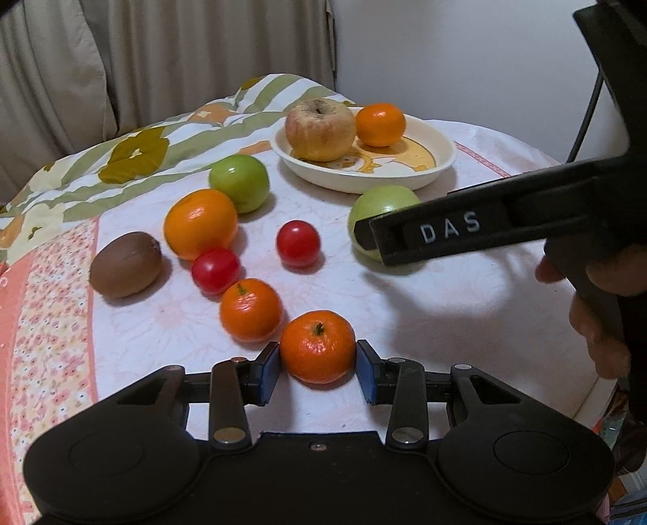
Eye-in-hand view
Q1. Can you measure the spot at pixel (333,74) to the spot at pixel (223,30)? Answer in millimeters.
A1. The distance is about 587 millimetres.

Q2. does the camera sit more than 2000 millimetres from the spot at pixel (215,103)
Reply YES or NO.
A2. NO

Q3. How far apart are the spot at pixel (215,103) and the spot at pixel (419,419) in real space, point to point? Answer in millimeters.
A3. 1291 millimetres

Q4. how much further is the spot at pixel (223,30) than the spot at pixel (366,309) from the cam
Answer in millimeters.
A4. Around 710 millimetres, I think.

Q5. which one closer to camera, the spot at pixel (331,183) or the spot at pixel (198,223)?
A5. Looks like the spot at pixel (198,223).

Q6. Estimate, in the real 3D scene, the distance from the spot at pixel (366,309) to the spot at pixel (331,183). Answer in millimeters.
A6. Approximately 119 millimetres.

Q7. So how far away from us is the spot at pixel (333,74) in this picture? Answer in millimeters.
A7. Estimated at 1237 millimetres.

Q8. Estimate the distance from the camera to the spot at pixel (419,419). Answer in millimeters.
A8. It's roughly 67 millimetres from the lens.

